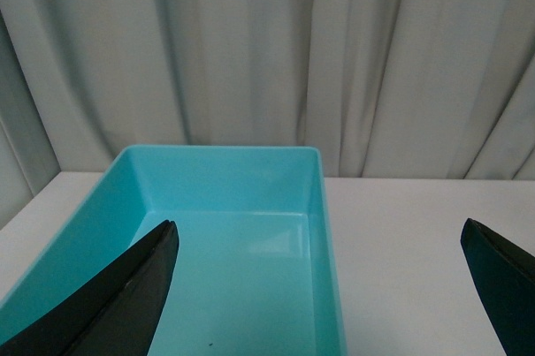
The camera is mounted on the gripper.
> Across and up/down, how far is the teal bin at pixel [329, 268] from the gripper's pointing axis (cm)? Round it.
right by 3 cm, then down by 15 cm
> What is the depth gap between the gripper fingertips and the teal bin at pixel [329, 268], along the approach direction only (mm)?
114 mm
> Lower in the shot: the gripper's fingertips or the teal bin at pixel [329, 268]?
the teal bin at pixel [329, 268]
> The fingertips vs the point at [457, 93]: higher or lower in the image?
lower
